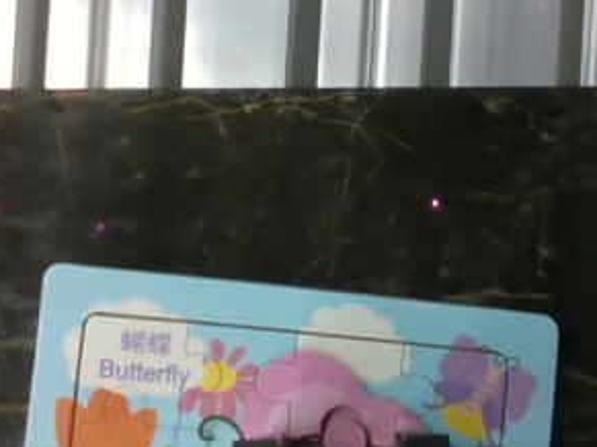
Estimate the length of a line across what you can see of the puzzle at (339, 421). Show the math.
Real span ≈ 14.7 cm
Opposite edges: (34, 391), (549, 443)
Span in the image = √((549 − 34)² + (443 − 391)²) = 518 px
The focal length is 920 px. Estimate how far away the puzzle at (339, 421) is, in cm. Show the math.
Distance = focal length × real span ÷ span in the image = 920 × 14.7 ÷ 518 = 26.1 cm
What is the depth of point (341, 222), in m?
0.269
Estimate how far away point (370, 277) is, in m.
0.269
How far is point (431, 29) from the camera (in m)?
0.273
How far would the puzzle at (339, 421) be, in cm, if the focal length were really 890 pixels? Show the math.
Distance = focal length × real span ÷ span in the image = 890 × 14.7 ÷ 518 = 25.3 cm
